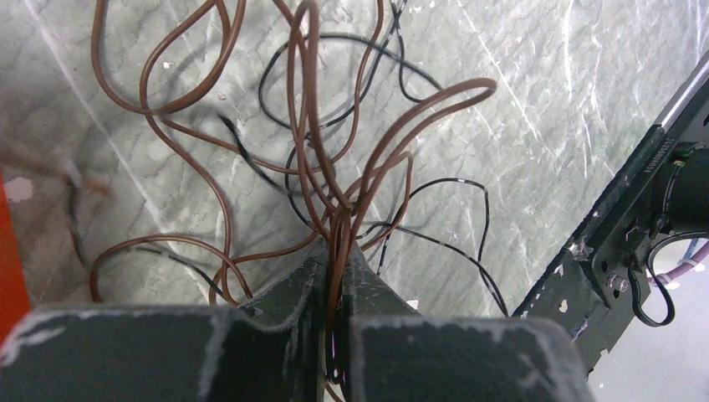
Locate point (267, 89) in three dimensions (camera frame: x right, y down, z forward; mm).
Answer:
(-31, -41, 128)

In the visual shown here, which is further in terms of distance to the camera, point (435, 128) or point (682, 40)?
point (682, 40)

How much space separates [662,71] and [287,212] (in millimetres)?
276

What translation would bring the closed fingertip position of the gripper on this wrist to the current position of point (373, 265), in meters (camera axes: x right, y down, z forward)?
(0.015, 0.011, 0.017)

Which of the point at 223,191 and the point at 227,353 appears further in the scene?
the point at 223,191

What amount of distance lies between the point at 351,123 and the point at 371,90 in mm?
16

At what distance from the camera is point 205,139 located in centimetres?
12.2

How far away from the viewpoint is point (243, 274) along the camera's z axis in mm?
139

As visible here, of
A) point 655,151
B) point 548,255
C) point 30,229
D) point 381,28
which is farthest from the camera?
point 655,151

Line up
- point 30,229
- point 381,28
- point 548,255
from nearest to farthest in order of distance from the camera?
point 30,229, point 381,28, point 548,255

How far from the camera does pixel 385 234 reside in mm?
164

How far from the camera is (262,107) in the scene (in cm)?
12.9

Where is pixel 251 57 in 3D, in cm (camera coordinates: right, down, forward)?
(-3.5, -5.0, 12.4)

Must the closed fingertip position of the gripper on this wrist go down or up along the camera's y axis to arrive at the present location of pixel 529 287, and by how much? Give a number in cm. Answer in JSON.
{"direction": "down", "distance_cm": 3.6}

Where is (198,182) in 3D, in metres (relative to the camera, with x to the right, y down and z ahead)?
(-0.054, -0.007, 0.125)

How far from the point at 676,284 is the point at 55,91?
1.435 ft

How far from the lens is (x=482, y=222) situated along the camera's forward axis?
19.4 centimetres

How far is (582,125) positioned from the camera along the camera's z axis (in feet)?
0.710

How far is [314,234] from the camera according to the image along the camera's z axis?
14.9 centimetres

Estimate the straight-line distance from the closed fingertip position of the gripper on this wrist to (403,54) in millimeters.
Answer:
84

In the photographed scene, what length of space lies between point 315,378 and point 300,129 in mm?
84

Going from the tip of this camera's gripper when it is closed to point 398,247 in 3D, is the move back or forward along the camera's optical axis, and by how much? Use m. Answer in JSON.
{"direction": "forward", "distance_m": 0.022}

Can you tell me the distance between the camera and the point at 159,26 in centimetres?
11.0

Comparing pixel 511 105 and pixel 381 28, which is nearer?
pixel 381 28

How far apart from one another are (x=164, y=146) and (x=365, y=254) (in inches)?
3.60

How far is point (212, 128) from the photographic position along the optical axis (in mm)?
123

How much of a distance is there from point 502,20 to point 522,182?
0.086m
